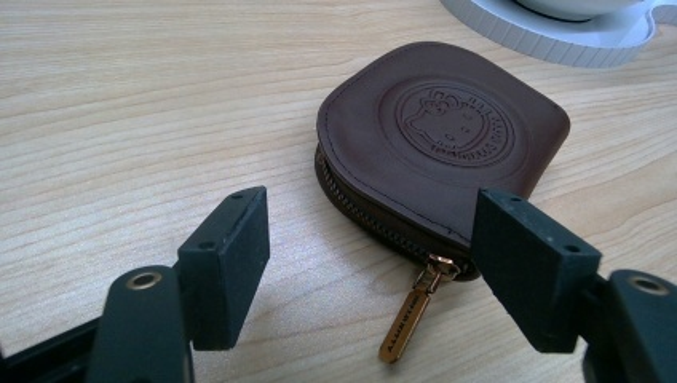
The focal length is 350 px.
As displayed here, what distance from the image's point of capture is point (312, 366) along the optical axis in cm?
10.7

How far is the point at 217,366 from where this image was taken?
104 mm

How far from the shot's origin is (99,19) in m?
0.192

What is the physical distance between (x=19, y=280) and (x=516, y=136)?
18.4 cm

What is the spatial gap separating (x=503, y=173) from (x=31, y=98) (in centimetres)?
20.3

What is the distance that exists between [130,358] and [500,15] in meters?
0.275

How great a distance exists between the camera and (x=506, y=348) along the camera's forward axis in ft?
0.390

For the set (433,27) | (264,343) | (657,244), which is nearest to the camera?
(264,343)

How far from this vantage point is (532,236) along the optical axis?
7.3 cm

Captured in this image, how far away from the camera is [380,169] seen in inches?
4.91

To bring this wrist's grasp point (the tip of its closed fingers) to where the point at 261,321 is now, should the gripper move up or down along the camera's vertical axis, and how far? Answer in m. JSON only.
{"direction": "down", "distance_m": 0.035}

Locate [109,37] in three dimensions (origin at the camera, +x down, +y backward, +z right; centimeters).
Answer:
(-8.3, -18.4, -12.3)

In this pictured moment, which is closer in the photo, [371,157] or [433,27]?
[371,157]

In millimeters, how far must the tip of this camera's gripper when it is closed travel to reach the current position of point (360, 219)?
17

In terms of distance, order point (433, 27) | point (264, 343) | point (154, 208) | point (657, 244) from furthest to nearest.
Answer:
point (433, 27) > point (657, 244) > point (154, 208) > point (264, 343)

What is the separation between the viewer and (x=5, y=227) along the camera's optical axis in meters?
0.118

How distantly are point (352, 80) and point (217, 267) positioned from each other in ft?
0.354

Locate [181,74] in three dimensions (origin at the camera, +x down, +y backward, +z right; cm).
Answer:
(-6.0, -17.5, -8.0)

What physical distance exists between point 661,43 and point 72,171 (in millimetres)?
409

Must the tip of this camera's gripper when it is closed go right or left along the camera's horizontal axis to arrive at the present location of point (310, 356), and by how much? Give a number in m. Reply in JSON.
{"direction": "left", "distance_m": 0.018}

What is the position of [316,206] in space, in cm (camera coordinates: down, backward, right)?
(0.6, -14.1, -0.9)

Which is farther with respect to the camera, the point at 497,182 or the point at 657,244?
the point at 657,244

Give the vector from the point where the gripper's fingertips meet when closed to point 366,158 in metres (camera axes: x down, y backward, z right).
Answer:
(-0.019, -0.013, 0.000)

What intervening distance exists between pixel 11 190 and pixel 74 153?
2.3 centimetres

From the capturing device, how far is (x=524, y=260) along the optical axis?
76mm

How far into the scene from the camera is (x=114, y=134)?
0.147m

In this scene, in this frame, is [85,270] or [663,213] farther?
[663,213]
